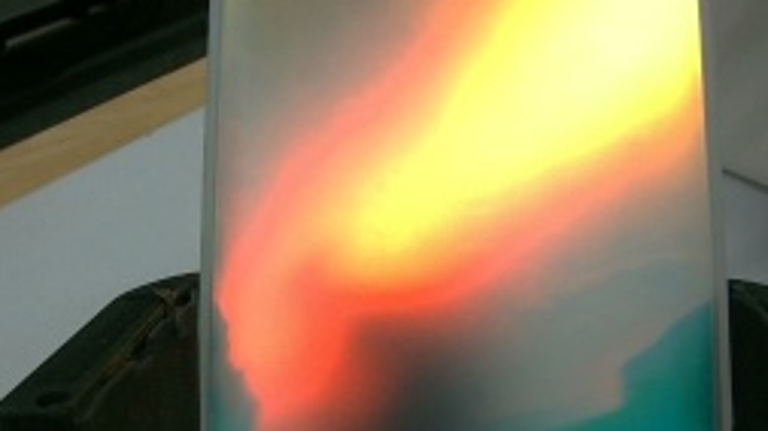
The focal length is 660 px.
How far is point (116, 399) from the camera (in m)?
0.070
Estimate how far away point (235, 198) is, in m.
0.087
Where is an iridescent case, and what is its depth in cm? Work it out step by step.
Position in the image: (462, 292)
Opposite edges: (204, 257), (714, 257)
Span in the image = 714 - 204 = 510 px
Physical span ≈ 6.6 cm
Distance from the camera = focal length * physical span / span in the image = 660 * 6.6 / 510 = 8.5 cm
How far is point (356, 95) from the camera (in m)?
0.087
